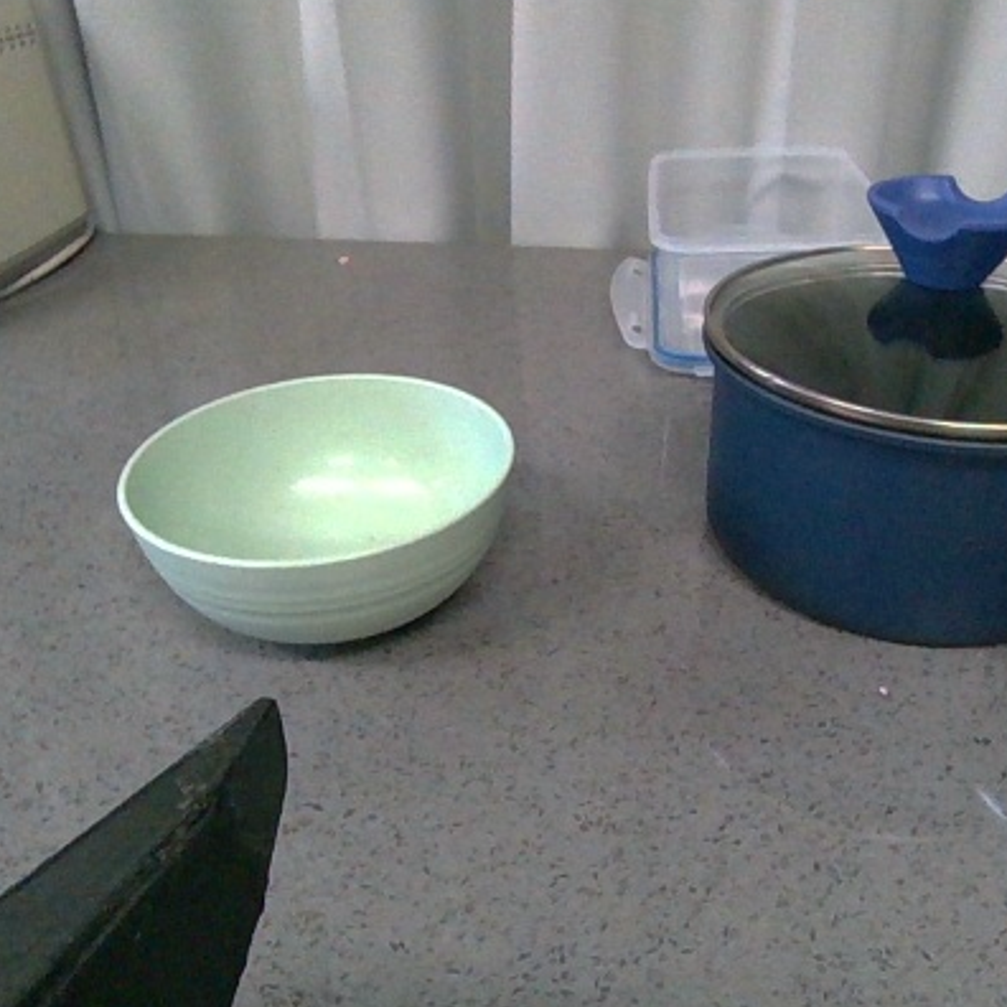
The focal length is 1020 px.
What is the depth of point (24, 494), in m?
0.44
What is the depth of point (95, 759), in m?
0.31
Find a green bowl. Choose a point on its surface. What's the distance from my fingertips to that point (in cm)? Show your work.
Where the fingertips would meet: pixel (678, 727), depth ≈ 10.0 cm
Green bowl: pixel (311, 512), depth ≈ 40.6 cm
Ahead = object depth - fingertip depth = 40.6 - 10.0 = 30.6 cm
Right of the fingertips ≈ -12.3 cm
Down from the fingertips ≈ -1.8 cm
Straight-line distance = √(ahead² + right² + down²) = √(30.6² + (-12.3)² + (-1.8)²) = 33.0 cm
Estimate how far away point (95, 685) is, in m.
0.33
